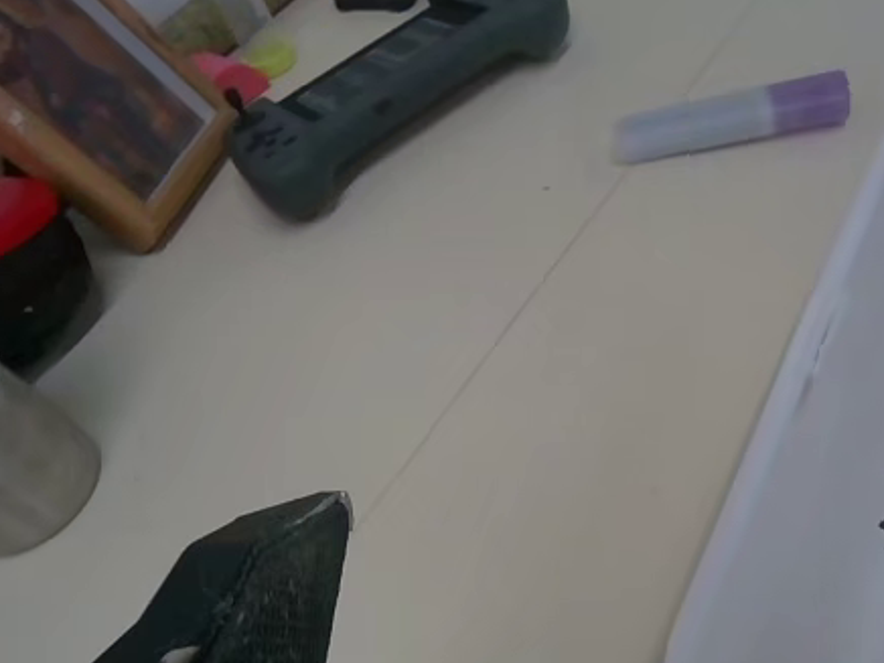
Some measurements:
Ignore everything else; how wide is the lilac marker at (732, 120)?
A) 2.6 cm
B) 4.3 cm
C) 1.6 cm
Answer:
A
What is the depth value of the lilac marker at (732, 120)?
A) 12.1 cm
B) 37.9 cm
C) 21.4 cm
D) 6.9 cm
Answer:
B
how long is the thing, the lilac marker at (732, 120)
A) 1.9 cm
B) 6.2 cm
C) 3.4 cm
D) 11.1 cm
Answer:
D
